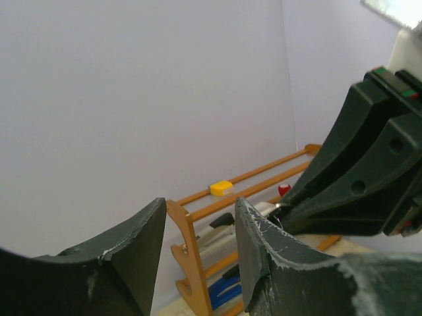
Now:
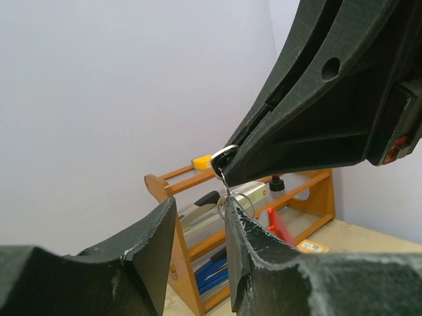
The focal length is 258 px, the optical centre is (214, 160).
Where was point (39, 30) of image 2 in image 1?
[74, 66]
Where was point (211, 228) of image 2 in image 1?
[225, 248]
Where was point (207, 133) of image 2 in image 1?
[222, 155]
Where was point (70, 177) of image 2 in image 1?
[97, 198]
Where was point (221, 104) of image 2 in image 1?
[236, 126]
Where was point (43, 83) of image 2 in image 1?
[76, 113]
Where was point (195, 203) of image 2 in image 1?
[210, 225]
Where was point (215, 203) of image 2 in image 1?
[229, 224]
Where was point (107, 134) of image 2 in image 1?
[131, 158]
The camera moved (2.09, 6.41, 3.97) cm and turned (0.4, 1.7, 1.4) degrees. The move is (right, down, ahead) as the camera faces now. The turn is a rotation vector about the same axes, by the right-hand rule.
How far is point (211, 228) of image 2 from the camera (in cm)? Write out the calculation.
Match in image 1: (225, 248)
Lens distortion: small
Without the rotation = (225, 248) rotated by (-0.4, -1.7, -1.4) degrees = (220, 250)
Shift in y = 250 - 228 = 22 px
Pixels from centre = 250 - 160 = 90 px
Depth = (focal length * move down - pixels from centre * move ahead) / shift = (258 * 6.41 - 90 * 3.97) / 22 = (1653.78 - 357.3) / 22 = 1296.48 / 22 = 58.9 cm
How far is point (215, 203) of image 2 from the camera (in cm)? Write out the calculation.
Match in image 1: (229, 224)
Lens distortion: small
Without the rotation = (229, 224) rotated by (-0.4, -1.7, -1.4) degrees = (223, 226)
Shift in y = 226 - 203 = 23 px
Pixels from centre = 226 - 160 = 66 px
Depth = (focal length * move down - pixels from centre * move ahead) / shift = (258 * 6.41 - 66 * 3.97) / 23 = (1653.78 - 262.02) / 23 = 1391.76 / 23 = 60.5 cm
